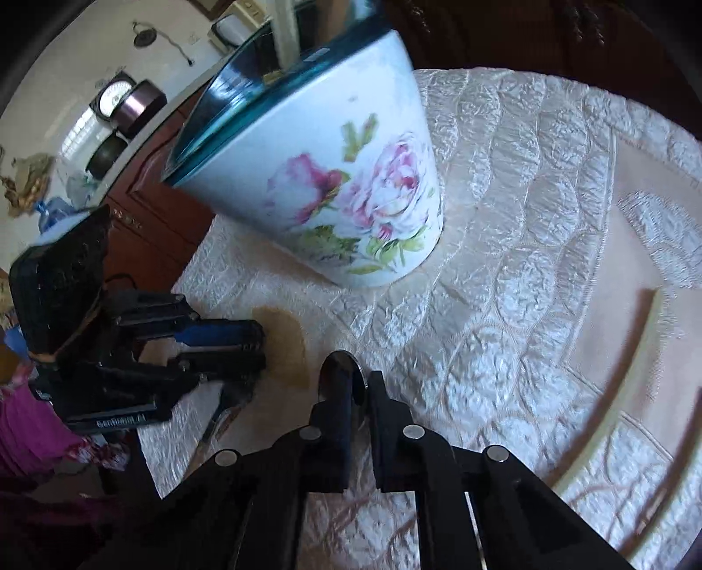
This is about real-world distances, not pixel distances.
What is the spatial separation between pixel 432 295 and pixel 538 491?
101mm

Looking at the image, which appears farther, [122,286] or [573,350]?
[122,286]

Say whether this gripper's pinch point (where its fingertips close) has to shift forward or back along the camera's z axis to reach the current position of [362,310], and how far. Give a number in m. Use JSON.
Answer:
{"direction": "forward", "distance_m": 0.019}

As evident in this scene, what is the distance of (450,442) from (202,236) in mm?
1219

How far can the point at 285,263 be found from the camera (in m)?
0.19

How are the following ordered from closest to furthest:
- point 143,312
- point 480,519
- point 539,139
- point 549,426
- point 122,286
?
point 480,519
point 549,426
point 539,139
point 143,312
point 122,286

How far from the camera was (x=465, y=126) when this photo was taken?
0.13 metres

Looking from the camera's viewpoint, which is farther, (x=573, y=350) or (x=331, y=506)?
(x=331, y=506)

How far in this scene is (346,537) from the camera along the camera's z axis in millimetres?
96

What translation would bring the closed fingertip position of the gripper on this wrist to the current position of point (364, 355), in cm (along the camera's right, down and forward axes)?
(0.4, -1.4, 0.6)

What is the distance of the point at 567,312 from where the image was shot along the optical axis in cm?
9.2

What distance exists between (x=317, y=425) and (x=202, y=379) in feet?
0.29

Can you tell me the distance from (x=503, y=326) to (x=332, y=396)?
0.258 feet

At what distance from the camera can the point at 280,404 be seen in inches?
5.74

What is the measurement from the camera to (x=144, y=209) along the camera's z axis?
771 mm

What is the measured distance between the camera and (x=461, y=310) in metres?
0.12

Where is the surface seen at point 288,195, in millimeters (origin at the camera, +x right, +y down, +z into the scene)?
(-21, -37, 79)

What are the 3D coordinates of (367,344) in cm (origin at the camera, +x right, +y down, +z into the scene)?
(0.7, 1.7, 13.7)

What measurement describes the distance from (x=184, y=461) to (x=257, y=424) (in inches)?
3.81

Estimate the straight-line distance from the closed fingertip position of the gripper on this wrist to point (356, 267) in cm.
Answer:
5.8

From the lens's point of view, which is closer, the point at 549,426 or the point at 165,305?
the point at 549,426

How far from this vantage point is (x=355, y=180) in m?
0.08

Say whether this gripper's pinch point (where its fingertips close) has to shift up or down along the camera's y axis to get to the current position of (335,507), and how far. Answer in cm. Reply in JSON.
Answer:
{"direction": "down", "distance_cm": 5.8}

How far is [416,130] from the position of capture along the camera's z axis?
8.4 centimetres

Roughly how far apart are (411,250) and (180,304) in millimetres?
161

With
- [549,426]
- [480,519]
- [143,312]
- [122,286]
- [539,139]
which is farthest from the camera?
[122,286]

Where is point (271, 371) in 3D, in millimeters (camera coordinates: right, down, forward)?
(-51, 37, 159)
